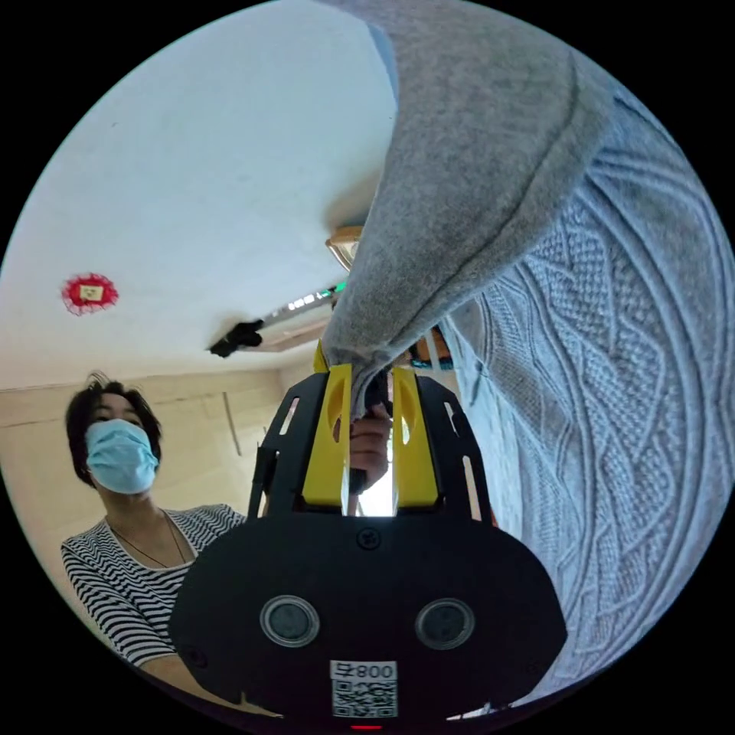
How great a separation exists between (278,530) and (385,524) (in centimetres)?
2.8

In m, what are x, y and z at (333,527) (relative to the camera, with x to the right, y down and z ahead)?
(-0.009, 0.040, 0.046)

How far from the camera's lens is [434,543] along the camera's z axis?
4.3 centimetres

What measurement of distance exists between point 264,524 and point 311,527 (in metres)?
0.01

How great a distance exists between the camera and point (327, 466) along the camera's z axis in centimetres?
6.8

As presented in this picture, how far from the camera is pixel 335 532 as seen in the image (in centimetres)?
4.5

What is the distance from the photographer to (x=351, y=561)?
0.04 metres

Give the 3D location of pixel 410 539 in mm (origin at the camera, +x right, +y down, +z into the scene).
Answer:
(10, 42, 44)

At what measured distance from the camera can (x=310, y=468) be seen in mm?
66

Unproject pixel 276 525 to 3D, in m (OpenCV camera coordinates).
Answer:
(-0.025, 0.041, 0.045)

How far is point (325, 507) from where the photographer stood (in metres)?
0.06

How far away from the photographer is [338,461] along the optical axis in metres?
0.07

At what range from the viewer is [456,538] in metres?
0.04

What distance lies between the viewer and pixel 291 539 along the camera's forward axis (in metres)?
0.04
